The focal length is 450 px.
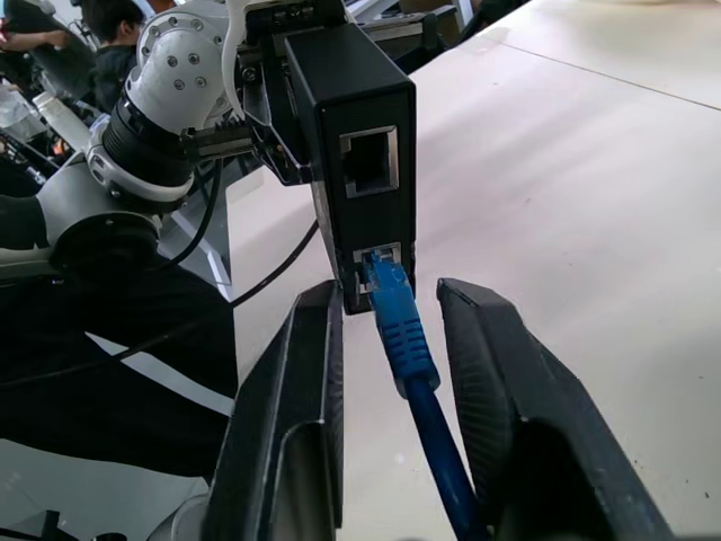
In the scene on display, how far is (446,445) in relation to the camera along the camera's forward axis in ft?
0.245

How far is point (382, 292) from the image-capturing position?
0.099 metres

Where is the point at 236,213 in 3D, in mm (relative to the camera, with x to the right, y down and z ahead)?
(-152, -73, 572)

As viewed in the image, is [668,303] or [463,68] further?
[463,68]

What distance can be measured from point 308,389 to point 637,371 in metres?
0.191

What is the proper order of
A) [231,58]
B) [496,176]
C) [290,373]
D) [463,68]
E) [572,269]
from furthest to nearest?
1. [463,68]
2. [496,176]
3. [572,269]
4. [231,58]
5. [290,373]

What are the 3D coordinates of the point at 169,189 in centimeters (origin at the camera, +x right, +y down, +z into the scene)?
(-11.0, -4.8, 26.4)

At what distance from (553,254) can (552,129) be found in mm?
143

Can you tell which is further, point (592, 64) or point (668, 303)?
point (592, 64)

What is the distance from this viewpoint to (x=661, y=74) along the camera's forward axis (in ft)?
1.094

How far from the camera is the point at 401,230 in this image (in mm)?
110

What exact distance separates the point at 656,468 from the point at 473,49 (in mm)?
522

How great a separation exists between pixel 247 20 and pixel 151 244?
6.90 inches

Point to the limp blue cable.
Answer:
[406, 362]

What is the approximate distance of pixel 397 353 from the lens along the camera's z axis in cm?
8.7

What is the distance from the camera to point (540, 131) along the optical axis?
14.30 inches

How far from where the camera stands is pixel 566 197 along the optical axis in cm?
29.7

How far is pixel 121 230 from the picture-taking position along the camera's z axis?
262 millimetres
